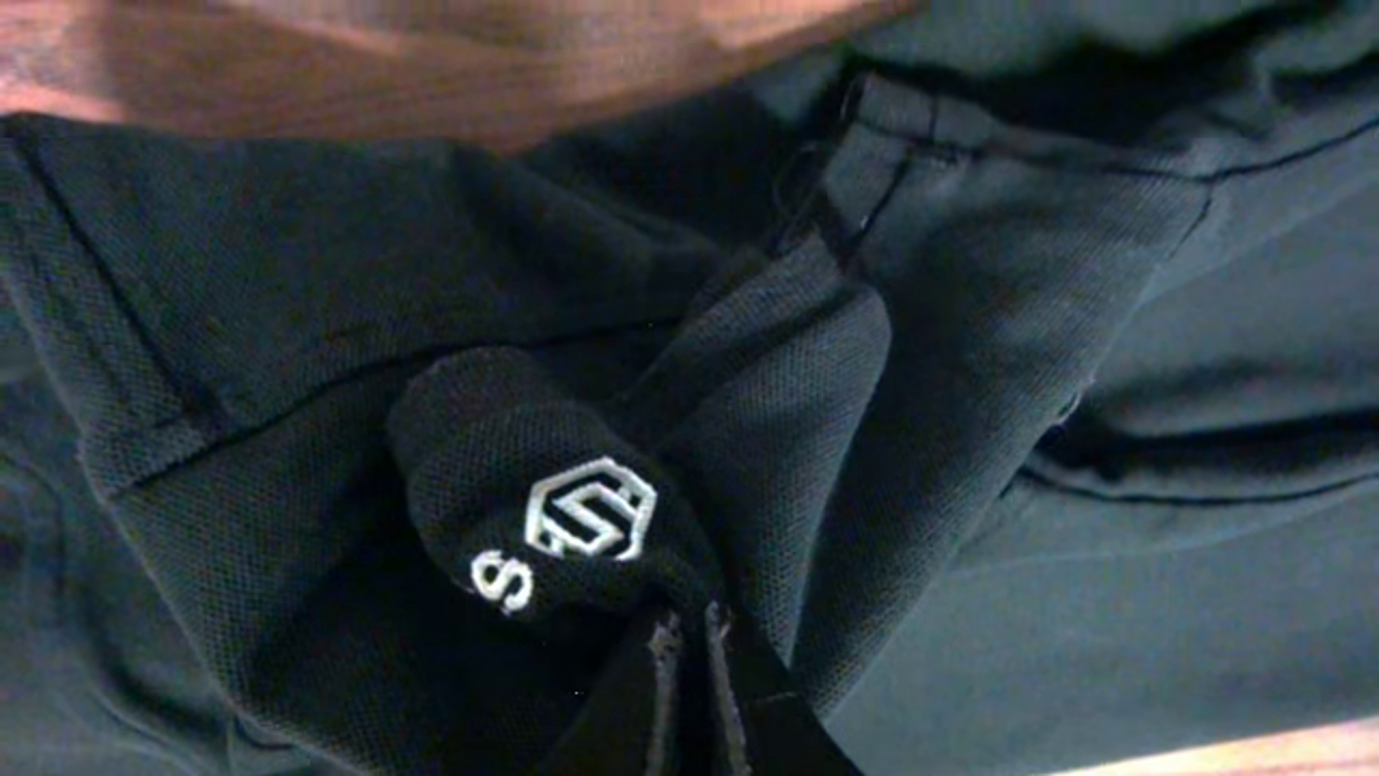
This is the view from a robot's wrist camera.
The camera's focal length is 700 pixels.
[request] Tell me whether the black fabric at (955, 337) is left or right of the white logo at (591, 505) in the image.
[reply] right
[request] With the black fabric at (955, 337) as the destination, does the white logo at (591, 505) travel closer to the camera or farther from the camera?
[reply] farther
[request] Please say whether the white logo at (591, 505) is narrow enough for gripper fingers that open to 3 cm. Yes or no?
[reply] yes
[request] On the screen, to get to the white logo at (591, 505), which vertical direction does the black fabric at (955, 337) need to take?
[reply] down
